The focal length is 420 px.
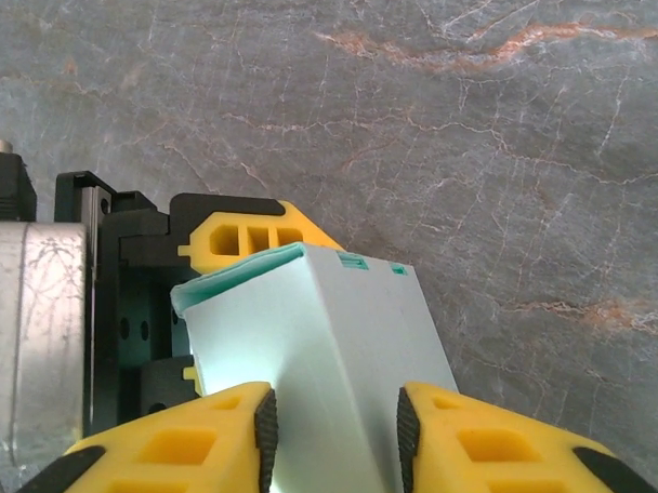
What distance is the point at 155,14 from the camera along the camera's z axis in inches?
11.03

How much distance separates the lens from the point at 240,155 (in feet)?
0.77

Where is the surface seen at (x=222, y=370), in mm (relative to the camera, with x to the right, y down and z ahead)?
(-28, 33, 112)

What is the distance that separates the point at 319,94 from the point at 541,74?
0.336 feet

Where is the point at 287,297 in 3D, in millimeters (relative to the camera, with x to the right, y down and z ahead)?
(-10, 12, 103)

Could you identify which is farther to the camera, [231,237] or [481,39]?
[481,39]

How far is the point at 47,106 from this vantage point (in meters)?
0.33

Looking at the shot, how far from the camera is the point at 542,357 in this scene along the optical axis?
0.519 ft

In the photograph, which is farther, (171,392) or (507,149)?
(507,149)

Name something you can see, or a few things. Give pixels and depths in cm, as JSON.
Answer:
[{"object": "paper box", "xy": [323, 343], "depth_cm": 9.8}]

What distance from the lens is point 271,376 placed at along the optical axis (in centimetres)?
10.4

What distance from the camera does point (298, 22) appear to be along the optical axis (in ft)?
0.74

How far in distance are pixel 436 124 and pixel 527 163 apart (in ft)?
0.14

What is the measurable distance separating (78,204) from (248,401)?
10.1 cm

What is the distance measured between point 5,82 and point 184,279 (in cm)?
35.0

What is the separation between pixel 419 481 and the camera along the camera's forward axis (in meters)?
0.07

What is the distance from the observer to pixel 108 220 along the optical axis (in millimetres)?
135

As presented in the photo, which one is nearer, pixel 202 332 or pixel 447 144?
pixel 202 332
